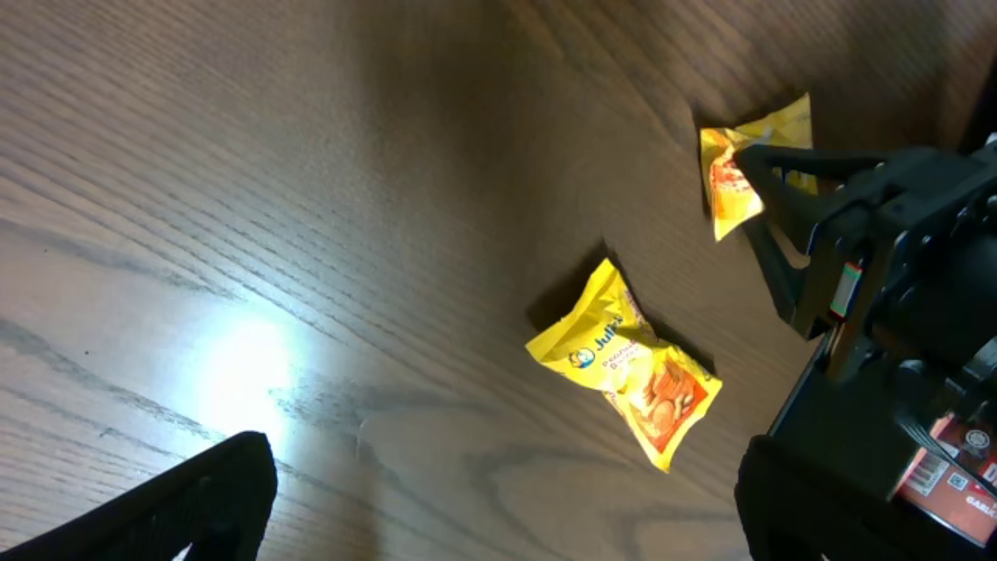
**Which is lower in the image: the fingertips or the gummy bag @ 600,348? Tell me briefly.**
The fingertips are lower in the image.

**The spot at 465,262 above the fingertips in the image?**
Yes.

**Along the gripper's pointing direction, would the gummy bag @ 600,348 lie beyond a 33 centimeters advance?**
no

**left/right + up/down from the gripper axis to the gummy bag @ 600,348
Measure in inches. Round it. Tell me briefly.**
Shift 2 inches to the right and 3 inches down.

